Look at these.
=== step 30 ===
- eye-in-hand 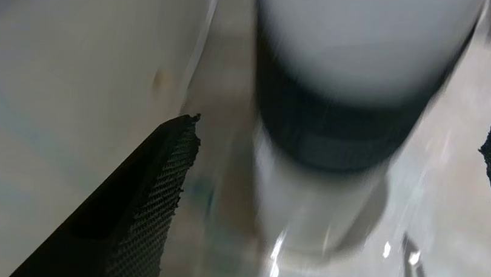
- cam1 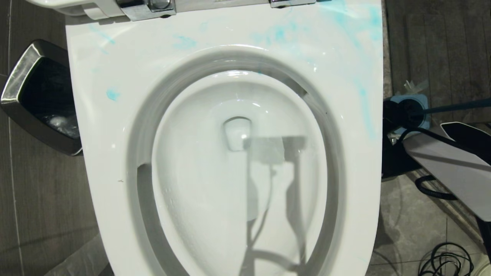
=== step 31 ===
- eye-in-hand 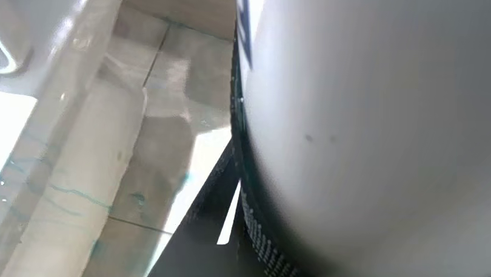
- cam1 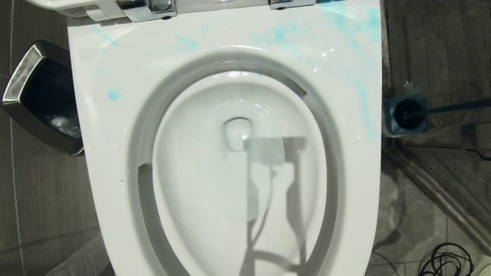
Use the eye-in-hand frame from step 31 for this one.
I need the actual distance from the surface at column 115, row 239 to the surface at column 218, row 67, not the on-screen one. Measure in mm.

Around 366 millimeters.

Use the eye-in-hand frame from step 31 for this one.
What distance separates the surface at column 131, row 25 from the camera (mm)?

Around 797 millimeters.

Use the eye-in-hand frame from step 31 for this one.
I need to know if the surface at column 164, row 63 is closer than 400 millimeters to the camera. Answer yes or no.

No.

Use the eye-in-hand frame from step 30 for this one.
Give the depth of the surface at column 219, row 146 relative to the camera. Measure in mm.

Around 246 millimeters.

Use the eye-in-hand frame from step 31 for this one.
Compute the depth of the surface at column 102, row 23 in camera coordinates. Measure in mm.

Around 308 millimeters.

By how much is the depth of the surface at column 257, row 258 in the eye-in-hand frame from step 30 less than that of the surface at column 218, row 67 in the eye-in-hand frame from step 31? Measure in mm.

580 millimeters.

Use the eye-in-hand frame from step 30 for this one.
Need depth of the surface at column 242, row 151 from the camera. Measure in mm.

Around 245 millimeters.

